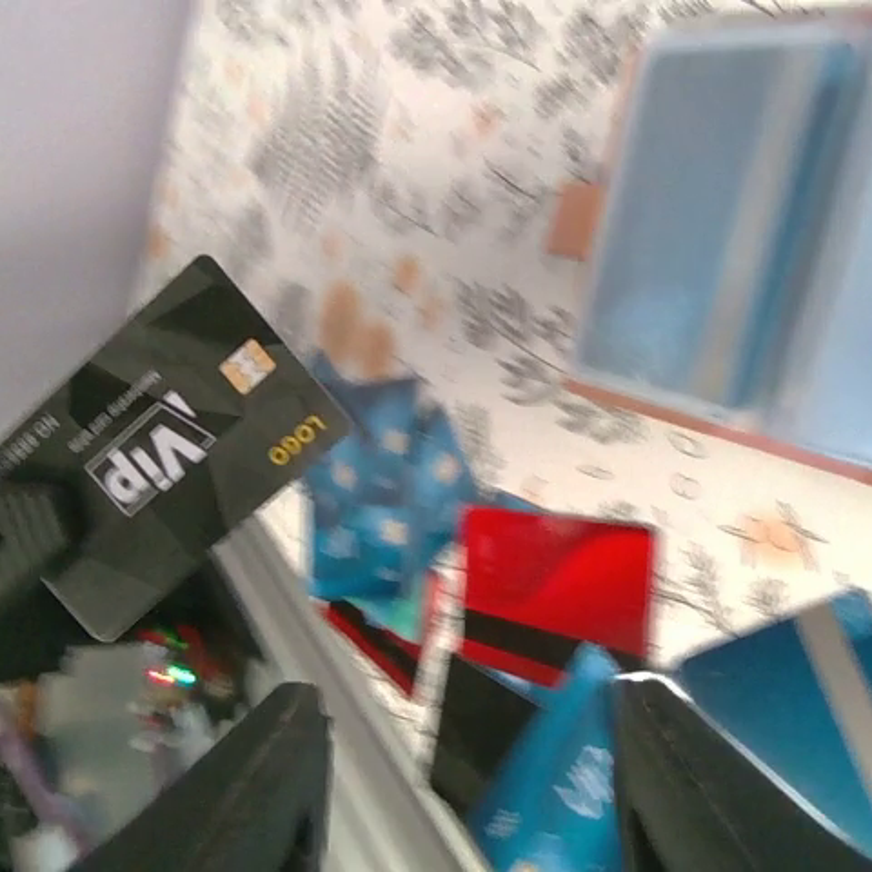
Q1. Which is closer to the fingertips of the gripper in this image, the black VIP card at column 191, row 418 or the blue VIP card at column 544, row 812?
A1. The black VIP card.

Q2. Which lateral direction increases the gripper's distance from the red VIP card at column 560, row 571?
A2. Left.

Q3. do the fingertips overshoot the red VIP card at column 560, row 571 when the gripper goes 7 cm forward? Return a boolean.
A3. False

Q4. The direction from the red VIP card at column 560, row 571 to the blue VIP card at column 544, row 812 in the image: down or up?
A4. Down.

